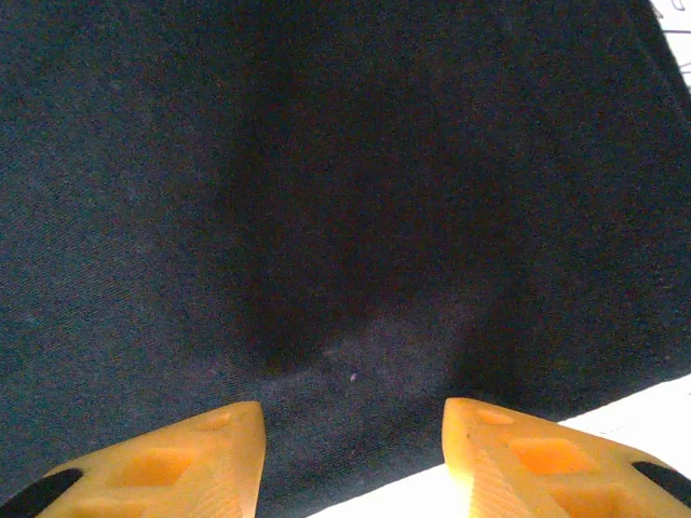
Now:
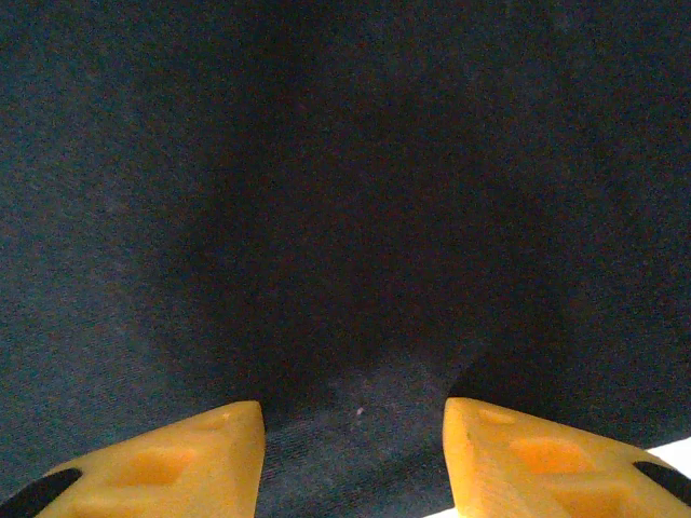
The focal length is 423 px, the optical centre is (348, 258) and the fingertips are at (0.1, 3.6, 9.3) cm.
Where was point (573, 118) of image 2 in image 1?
[524, 108]
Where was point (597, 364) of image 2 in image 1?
[562, 322]
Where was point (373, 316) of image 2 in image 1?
[361, 288]
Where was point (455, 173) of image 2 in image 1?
[425, 157]
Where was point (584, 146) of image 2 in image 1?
[534, 128]
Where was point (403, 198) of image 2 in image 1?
[383, 180]
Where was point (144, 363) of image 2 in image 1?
[163, 335]
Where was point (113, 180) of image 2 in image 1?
[131, 171]
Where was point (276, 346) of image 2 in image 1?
[279, 319]
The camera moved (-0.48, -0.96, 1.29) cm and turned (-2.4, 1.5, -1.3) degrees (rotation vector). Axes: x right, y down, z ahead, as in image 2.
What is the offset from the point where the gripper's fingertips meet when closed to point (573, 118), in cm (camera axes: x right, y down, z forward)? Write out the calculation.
Same point in image 1: (524, 108)
Lens distortion: small
Corrected for the turn = (524, 108) rotated by (2.4, -1.5, 1.3) degrees = (517, 93)
Disparity in x = 517 - 573 = -56 px
Pixels from centre = 517 - 348 = 169 px
Depth = (focal length * move right - pixels from centre * move ahead) / disparity = (423 * (-0.48) - 169 * 1.29) / (-56) = (-203.04 - 218.01) / (-56) = -421.05 / (-56) = 7.5 cm
Right of the camera = (x - centre x) * depth / focal length = (573 - 348) * 7.5 / 423 = 4.0 cm
Down from the camera = (y - centre y) * depth / focal length = (118 - 258) * 7.5 / 423 = -2.5 cm
From the fingertips = (right, down, depth) - fingertips = (4.0, -2.5, 7.5) - (0.1, 3.6, 9.3) = (3.9, -6.1, -1.8) cm
Between the fingers? no
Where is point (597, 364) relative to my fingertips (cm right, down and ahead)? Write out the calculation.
Same point in image 1: (562, 322)
Lens distortion: small
Corrected for the turn = (562, 322) rotated by (2.4, -1.5, 1.3) degrees = (546, 308)
Disparity in y = 308 - 364 = -56 px
Pixels from centre = 308 - 258 = 50 px
Depth = (focal length * move down - pixels from centre * move ahead) / disparity = (423 * (-0.96) - 50 * 1.29) / (-56) = (-406.08 - 64.5) / (-56) = -470.58 / (-56) = 8.4 cm
Right of the camera = (x - centre x) * depth / focal length = (597 - 348) * 8.4 / 423 = 4.9 cm
Down from the camera = (y - centre y) * depth / focal length = (364 - 258) * 8.4 / 423 = 2.1 cm
From the fingertips = (right, down, depth) - fingertips = (4.9, 2.1, 8.4) - (0.1, 3.6, 9.3) = (4.8, -1.5, -0.9) cm
Between the fingers? maybe
